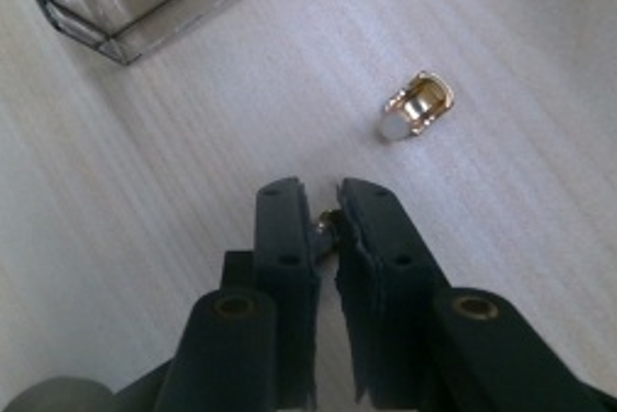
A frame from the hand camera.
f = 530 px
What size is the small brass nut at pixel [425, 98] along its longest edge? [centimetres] 1.6cm
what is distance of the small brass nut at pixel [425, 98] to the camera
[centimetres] 10.8cm
